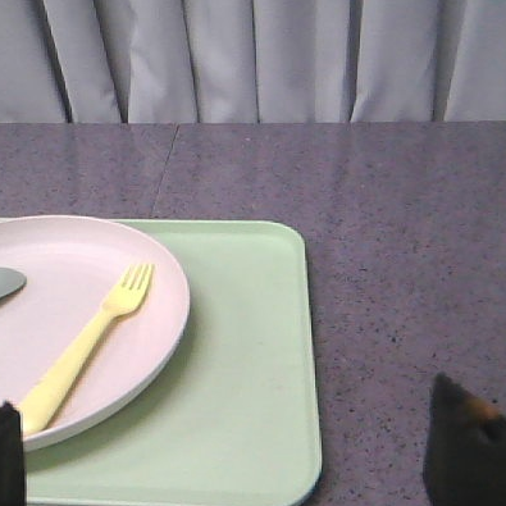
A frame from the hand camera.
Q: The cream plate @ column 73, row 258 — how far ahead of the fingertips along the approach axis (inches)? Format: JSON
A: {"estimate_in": 14.1}
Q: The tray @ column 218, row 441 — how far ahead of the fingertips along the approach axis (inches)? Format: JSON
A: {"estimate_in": 7.7}
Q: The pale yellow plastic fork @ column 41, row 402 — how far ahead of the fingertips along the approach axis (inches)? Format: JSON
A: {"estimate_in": 8.5}
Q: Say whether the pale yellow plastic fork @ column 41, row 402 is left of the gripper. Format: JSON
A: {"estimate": true}
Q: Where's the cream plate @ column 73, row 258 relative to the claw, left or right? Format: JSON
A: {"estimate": "left"}
